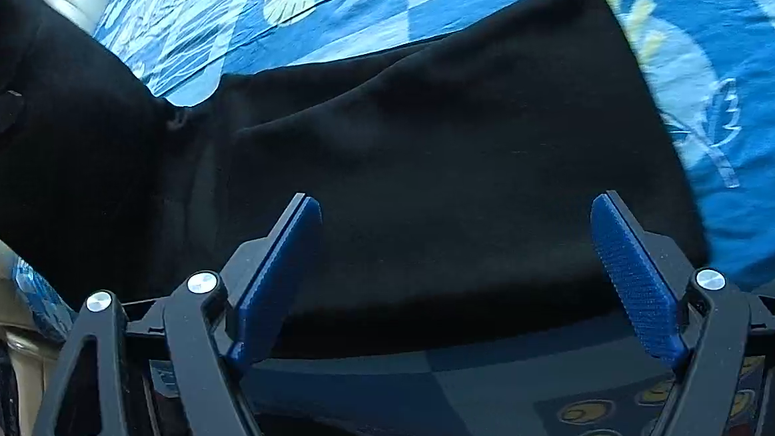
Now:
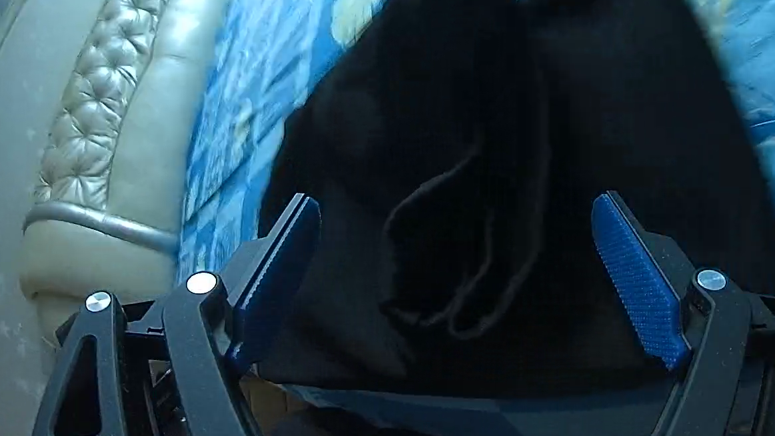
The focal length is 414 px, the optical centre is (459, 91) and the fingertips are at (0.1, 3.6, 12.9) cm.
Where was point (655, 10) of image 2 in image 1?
[605, 42]
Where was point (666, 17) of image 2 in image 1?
[612, 49]
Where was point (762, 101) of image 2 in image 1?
[668, 119]
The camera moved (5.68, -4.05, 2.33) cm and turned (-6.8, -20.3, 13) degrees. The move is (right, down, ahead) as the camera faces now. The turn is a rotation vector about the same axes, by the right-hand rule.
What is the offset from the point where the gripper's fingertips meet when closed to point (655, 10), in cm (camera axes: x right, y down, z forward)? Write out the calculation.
In image 1: (605, 42)
Lens distortion: large, but it has little effect on this depth
With the camera's turn undone = (605, 42) rotated by (6.8, 20.3, -13) degrees = (783, -85)
Parallax in x = 783 − 655 = 128 px
Pixels from centre = 783 − 459 = 324 px
Depth = (focal length × move right − pixels from centre × move ahead) ÷ parallax = (414 × 5.68 − 324 × 2.33) ÷ 128 = (2351.52 − 754.92) ÷ 128 = 1596.6 ÷ 128 = 12.5 cm
Right of the camera ≈ 6.5 cm
Down from the camera ≈ -2.7 cm
Offset = (right, down, depth) − fingertips = (6.5, -2.7, 12.5) − (0.1, 3.6, 12.9) = (6.4, -6.3, -0.4) cm
Between the fingers? no
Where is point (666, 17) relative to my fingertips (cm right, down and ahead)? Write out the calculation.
In image 1: (612, 49)
Lens distortion: large, but it has little effect on this depth
With the camera's turn undone = (612, 49) rotated by (6.8, 20.3, -13) degrees = (795, -80)
Parallax in x = 795 − 666 = 129 px
Pixels from centre = 795 − 459 = 336 px
Depth = (focal length × move right − pixels from centre × move ahead) ÷ parallax = (414 × 5.68 − 336 × 2.33) ÷ 129 = (2351.52 − 782.88) ÷ 129 = 1568.64 ÷ 129 = 12.2 cm
Right of the camera ≈ 6.8 cm
Down from the camera ≈ -2.4 cm
Offset = (right, down, depth) − fingertips = (6.8, -2.4, 12.2) − (0.1, 3.6, 12.9) = (6.7, -6.0, -0.7) cm
Between the fingers? no
